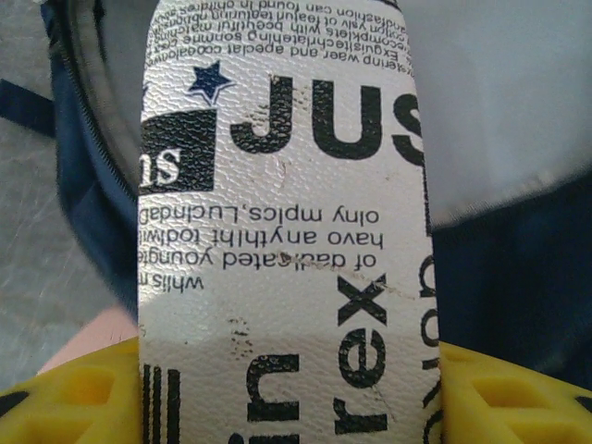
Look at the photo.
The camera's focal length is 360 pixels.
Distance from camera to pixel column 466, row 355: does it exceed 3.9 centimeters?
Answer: Yes
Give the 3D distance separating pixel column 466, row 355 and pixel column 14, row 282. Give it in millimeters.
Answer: ~269 millimeters
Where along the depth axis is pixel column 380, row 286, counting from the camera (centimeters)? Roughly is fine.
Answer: ~6 centimeters
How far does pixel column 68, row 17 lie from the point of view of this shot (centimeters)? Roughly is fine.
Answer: ~16 centimeters
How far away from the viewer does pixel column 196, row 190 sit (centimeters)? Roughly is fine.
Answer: ~6 centimeters
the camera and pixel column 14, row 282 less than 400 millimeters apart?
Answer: Yes
